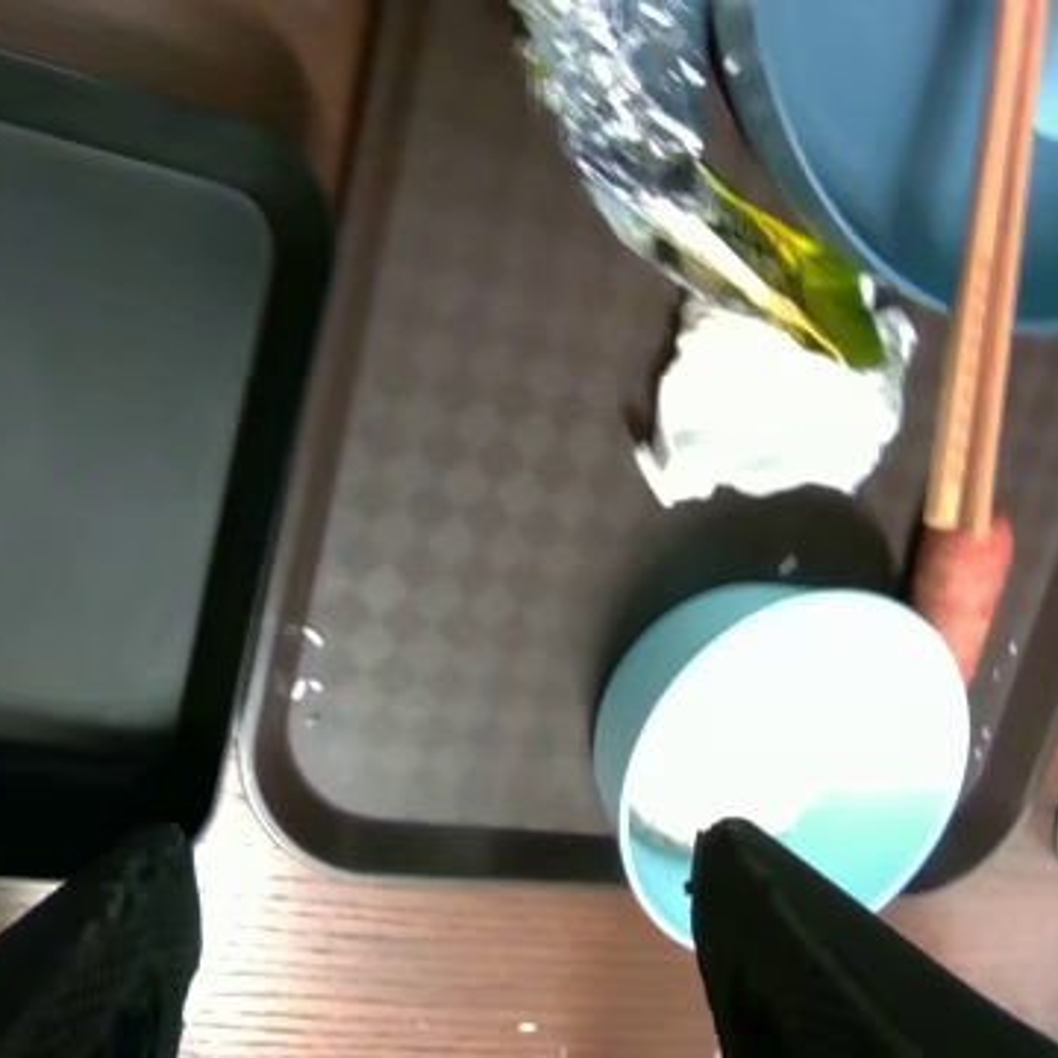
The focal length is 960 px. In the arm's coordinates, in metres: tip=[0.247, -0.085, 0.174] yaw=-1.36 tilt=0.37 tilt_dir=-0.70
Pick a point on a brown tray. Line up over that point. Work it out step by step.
Brown tray: pixel (459, 589)
Spot straight below the gripper: (241, 506)
Offset right in the image ≈ 0.063 m
Offset up in the image ≈ -0.029 m
Image right, in the arm's axes = (cos(yaw), sin(yaw)) = (cos(-1.36), sin(-1.36)) = (0.209, -0.978)
Image up, in the arm's axes = (-sin(yaw), cos(yaw)) = (0.978, 0.209)
Move = offset right * image right + offset up * image up = 0.063 * (0.209, -0.978) + (-0.029) * (0.978, 0.209) = (-0.015, -0.068) m
Goal = tip + move = (0.247, -0.085) + (-0.015, -0.068) = (0.232, -0.153) m
Distance to move = sqrt((-0.015)^2 + (-0.068)^2) = 0.070 m
Lined up to begin with (within 0.02 m)? 0.070 >= 0.02, so no
